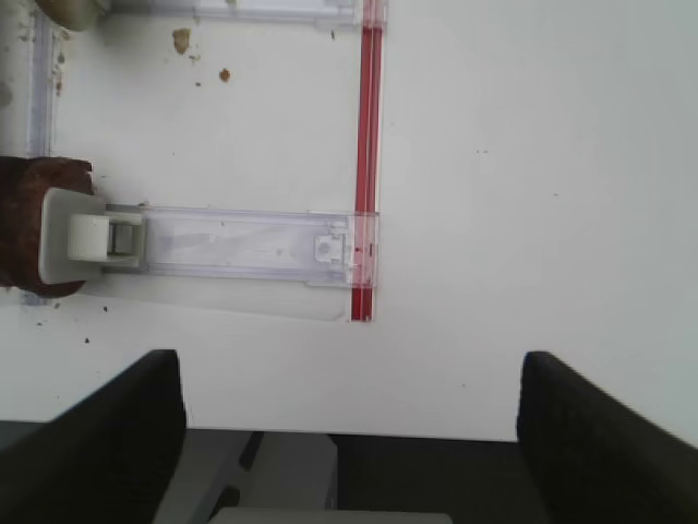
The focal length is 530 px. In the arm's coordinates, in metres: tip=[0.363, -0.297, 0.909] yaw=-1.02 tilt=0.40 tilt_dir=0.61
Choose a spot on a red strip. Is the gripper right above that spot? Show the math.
Red strip: pixel (372, 38)
Going straight down, the gripper lands at: (355, 315)
Gap right in the picture: about 0.007 m
Gap up in the picture: about 0.140 m
Picture right, in the arm's axes = (cos(yaw), sin(yaw)) = (cos(-1.02), sin(-1.02)) = (0.523, -0.852)
Picture up, in the arm's axes = (-sin(yaw), cos(yaw)) = (0.852, 0.523)
Move = gap right * picture right + gap up * picture up = 0.007 * (0.523, -0.852) + 0.140 * (0.852, 0.523) = (0.123, 0.067) m
New position = tip + move = (0.363, -0.297) + (0.123, 0.067) = (0.486, -0.230) m
Distance to move = sqrt(0.123^2 + 0.067^2) = 0.140 m
Lined up (within 0.02 m)? 0.140 >= 0.02, so no
